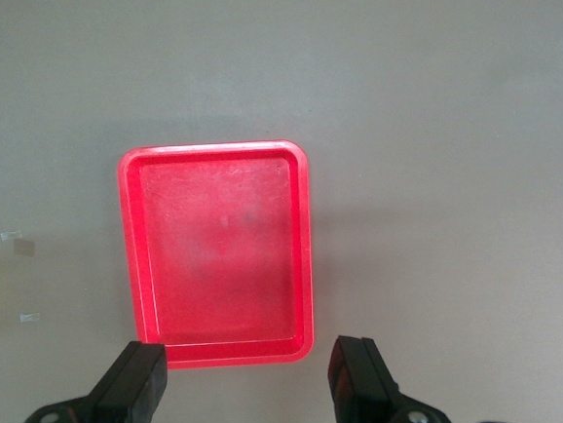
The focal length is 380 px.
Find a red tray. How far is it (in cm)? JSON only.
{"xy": [215, 213], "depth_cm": 56.2}
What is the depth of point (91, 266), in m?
0.574
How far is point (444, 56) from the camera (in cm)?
52.8
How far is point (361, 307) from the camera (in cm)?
59.7
